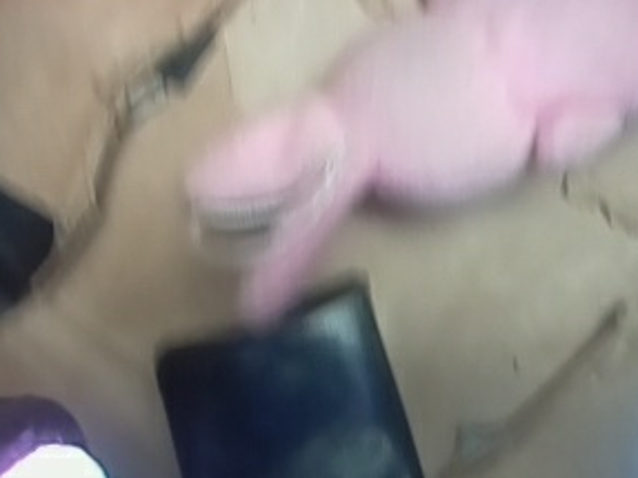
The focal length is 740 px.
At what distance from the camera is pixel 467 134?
11.6cm

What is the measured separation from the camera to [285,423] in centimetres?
13.1

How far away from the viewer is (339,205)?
0.397ft

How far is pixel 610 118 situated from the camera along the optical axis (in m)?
0.12

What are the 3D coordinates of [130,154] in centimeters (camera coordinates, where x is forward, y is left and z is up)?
(14.9, 3.8, 1.7)

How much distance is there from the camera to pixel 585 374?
15.1 centimetres

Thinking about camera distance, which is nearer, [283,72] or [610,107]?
[610,107]

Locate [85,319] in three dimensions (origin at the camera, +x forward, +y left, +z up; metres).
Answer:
(0.151, 0.047, -0.016)

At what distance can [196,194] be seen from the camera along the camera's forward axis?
13.0cm

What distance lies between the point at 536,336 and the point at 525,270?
14 millimetres

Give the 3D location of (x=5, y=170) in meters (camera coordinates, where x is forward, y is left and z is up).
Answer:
(0.148, 0.063, 0.014)

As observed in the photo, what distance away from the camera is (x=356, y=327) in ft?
0.44

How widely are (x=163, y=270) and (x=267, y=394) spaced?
0.04 m

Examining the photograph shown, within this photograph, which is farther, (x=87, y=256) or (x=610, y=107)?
(x=87, y=256)

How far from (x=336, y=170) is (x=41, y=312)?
0.235ft

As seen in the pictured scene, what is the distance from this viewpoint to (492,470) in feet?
0.50

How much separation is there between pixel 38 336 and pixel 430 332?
0.08 metres

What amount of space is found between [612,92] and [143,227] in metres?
0.09

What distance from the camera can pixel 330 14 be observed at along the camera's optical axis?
14.6cm

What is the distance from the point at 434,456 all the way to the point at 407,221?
0.161 ft

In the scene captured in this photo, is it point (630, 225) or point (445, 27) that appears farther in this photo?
point (630, 225)
